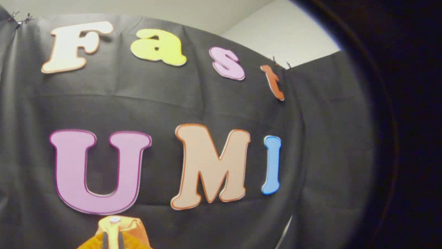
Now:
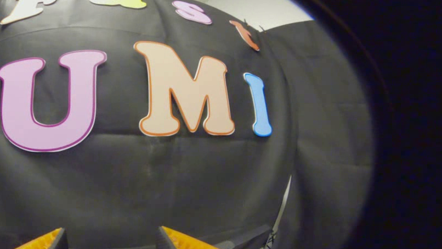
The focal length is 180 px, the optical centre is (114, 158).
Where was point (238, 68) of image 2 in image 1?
[261, 132]
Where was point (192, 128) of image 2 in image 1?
[210, 199]
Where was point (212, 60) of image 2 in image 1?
[239, 133]
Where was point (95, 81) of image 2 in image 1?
[140, 164]
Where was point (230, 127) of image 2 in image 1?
[241, 193]
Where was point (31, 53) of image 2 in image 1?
[80, 121]
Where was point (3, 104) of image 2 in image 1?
[57, 170]
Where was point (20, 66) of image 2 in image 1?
[72, 137]
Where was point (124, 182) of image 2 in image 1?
[154, 237]
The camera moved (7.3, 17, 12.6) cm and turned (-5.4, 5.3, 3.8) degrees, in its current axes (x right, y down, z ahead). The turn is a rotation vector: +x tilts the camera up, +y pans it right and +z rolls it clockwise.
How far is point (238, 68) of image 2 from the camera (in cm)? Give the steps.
Match in image 1: (261, 132)
Lens distortion: too large to triangulate
Estimated depth ~ 45.4 cm
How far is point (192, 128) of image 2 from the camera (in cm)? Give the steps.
Match in image 1: (210, 199)
Lens distortion: too large to triangulate
Estimated depth ~ 43.0 cm
